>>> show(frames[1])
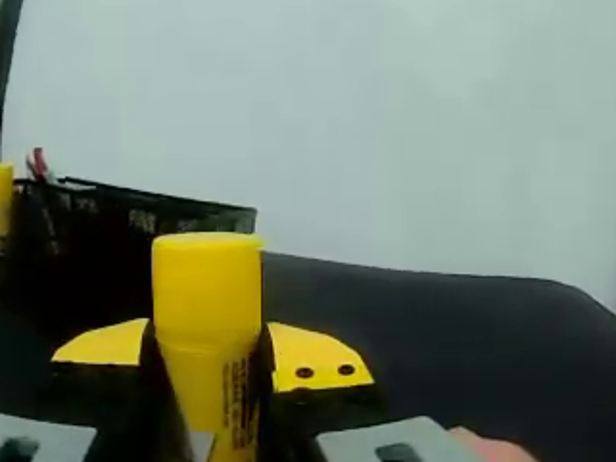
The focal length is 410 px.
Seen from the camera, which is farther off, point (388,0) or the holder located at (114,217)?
point (388,0)
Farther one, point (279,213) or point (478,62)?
point (279,213)
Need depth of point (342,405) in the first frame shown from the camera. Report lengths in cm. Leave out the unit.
7.8
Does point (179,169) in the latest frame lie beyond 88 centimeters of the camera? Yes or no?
No.
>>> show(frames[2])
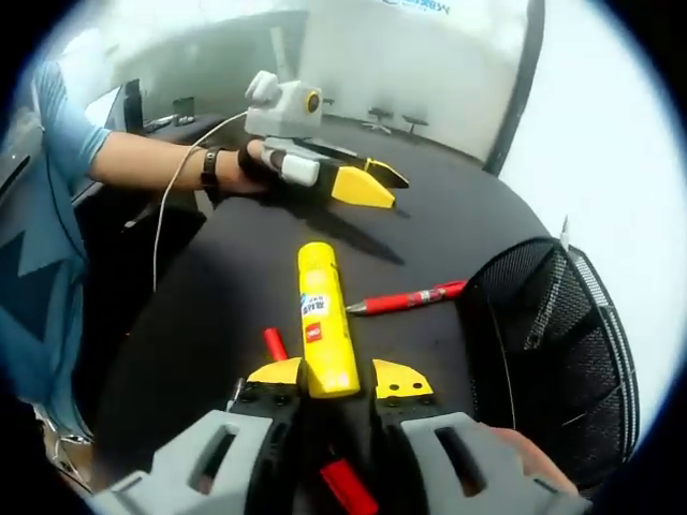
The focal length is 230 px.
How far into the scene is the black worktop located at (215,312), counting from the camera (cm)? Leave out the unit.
14.6
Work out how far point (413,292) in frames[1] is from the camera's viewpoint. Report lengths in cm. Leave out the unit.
49.1
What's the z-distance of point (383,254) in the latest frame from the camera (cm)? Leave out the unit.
22.4
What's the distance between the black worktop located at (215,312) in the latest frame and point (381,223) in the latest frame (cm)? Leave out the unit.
20.1
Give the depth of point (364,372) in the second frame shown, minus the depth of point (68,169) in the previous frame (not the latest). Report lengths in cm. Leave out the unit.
-60.8
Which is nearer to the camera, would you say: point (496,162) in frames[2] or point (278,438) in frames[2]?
point (278,438) in frames[2]
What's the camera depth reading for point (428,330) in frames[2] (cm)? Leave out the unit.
16.7
